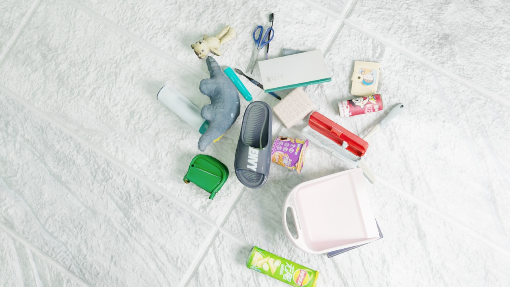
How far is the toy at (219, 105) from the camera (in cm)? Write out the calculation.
Edges: (207, 57), (205, 150)
Real span ≈ 29.7 cm
Apparent span = √((207 - 205)² + (150 - 57)²) = 93 px
Focal length ≈ 370 px
Depth = focal length · real span / apparent span = 370 · 29.7 / 93 = 118.2 cm
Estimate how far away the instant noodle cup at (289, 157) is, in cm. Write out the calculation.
Edges: (305, 139), (297, 173)
Real span ≈ 10.9 cm
Apparent span = √((305 - 297)² + (173 - 139)²) = 35 px
Depth = focal length · real span / apparent span = 370 · 10.9 / 35 = 115.2 cm
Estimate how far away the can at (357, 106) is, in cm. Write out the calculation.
Edges: (339, 110), (382, 101)
Real span ≈ 14.0 cm
Apparent span = √((382 - 339)² + (110 - 101)²) = 44 px
Depth = focal length · real span / apparent span = 370 · 14.0 / 44 = 117.7 cm
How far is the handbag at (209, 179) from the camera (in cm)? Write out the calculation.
Edges: (190, 163), (223, 185)
Real span ≈ 12.9 cm
Apparent span = √((223 - 190)² + (185 - 163)²) = 40 px
Depth = focal length · real span / apparent span = 370 · 12.9 / 40 = 119.3 cm
